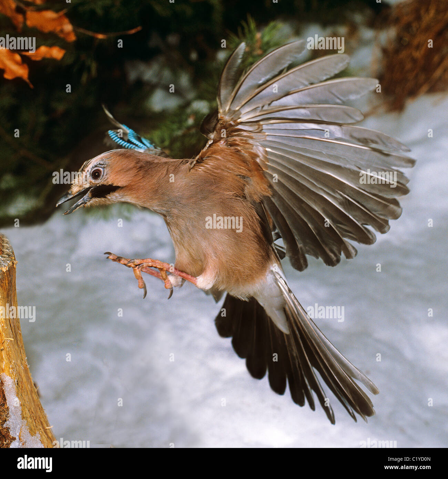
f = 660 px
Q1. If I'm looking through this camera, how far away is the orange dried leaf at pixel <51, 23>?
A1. 27.0 inches

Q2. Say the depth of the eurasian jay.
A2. 24.2 inches

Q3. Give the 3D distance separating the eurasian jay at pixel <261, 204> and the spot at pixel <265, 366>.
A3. 7.5 inches

